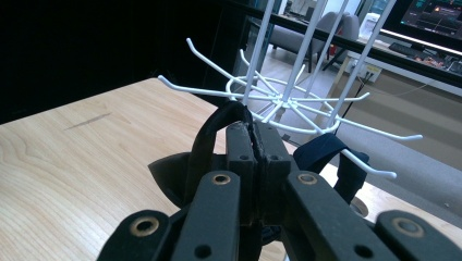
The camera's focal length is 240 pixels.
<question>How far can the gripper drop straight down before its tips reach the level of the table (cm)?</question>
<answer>I'd estimate 22 centimetres.</answer>
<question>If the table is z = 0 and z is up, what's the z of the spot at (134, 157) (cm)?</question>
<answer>It's 0 centimetres up.</answer>
